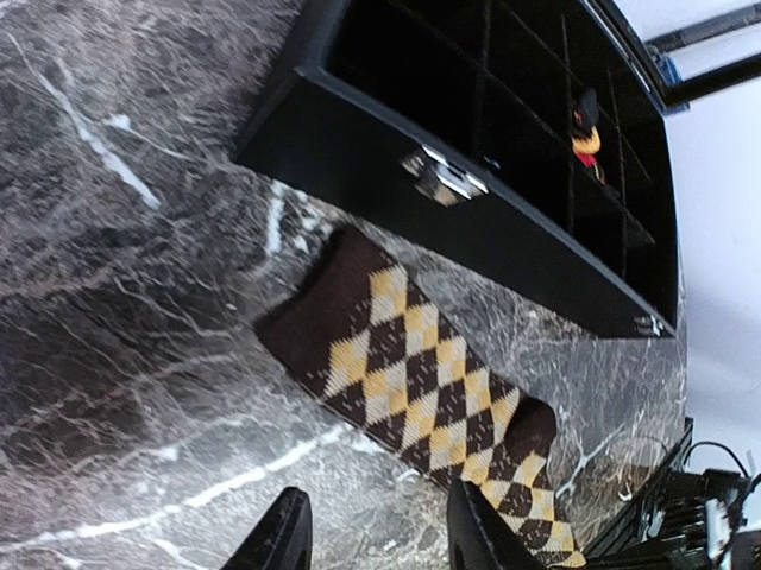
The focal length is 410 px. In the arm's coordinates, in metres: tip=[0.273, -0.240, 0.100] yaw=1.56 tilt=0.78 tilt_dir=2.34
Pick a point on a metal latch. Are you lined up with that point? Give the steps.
Metal latch: at (445, 183)
Going straight down, the gripper lands at: (259, 428)
Gap right in the picture ~ 0.039 m
Gap up in the picture ~ 0.092 m
Picture right, in the arm's axes = (cos(yaw), sin(yaw)) = (cos(1.56), sin(1.56)) = (0.011, 1.000)
Picture up, in the arm's axes = (-sin(yaw), cos(yaw)) = (-1.000, 0.011)
Move = gap right * picture right + gap up * picture up = 0.039 * (0.011, 1.000) + 0.092 * (-1.000, 0.011) = (-0.092, 0.040) m
New position = tip + move = (0.273, -0.240) + (-0.092, 0.040) = (0.181, -0.200) m
Length of the move = sqrt((-0.092)**2 + 0.040**2) = 0.100 m
Lined up (within 0.02 m)? 0.100 >= 0.02, so no
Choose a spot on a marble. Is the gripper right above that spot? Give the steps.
Marble: at (155, 430)
Going straight down, the gripper lands at: (259, 428)
Gap right in the picture ~ -0.045 m
Gap up in the picture ~ 0.003 m
Picture right, in the arm's axes = (cos(yaw), sin(yaw)) = (cos(1.56), sin(1.56)) = (0.011, 1.000)
Picture up, in the arm's axes = (-sin(yaw), cos(yaw)) = (-1.000, 0.011)
Move = gap right * picture right + gap up * picture up = -0.045 * (0.011, 1.000) + 0.003 * (-1.000, 0.011) = (-0.003, -0.045) m
New position = tip + move = (0.273, -0.240) + (-0.003, -0.045) = (0.270, -0.285) m
Length of the move = sqrt((-0.003)**2 + (-0.045)**2) = 0.045 m
Lined up (within 0.02 m)? 0.045 >= 0.02, so no
